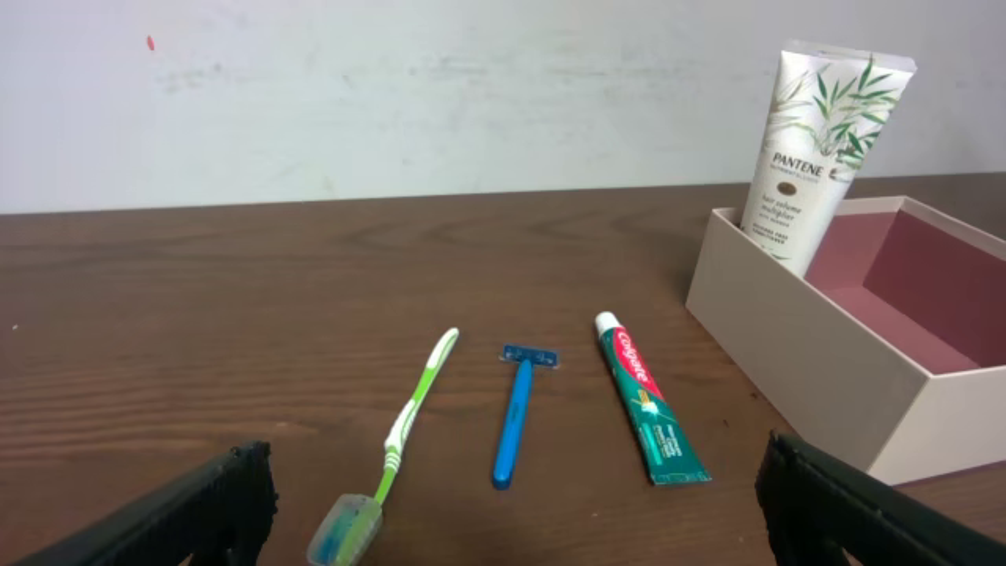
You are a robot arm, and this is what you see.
From the viewpoint of someone looking back toward the camera, is the white tube on their right or left?
Answer: Left.
Hit the white tube from its right side, as seen in the image: would it move toward the picture's middle?
Answer: Yes.
